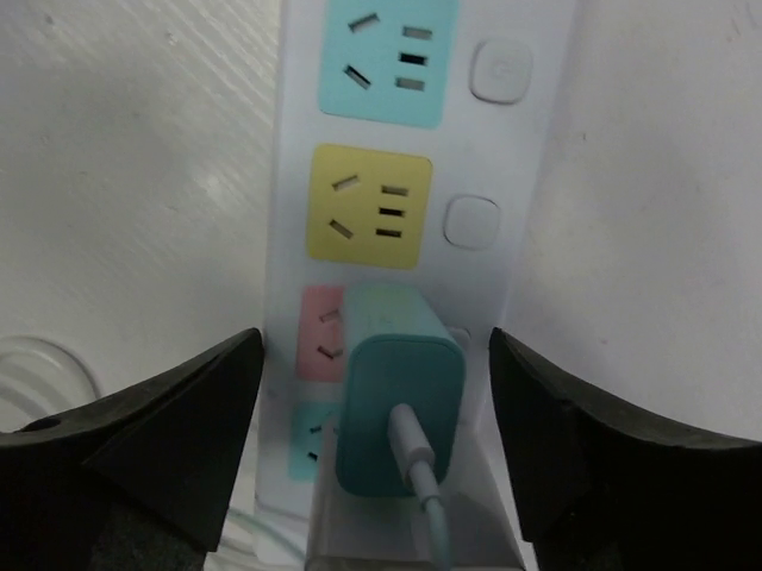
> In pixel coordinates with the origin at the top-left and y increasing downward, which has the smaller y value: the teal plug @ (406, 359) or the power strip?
the power strip
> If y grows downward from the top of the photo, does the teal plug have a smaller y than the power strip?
no
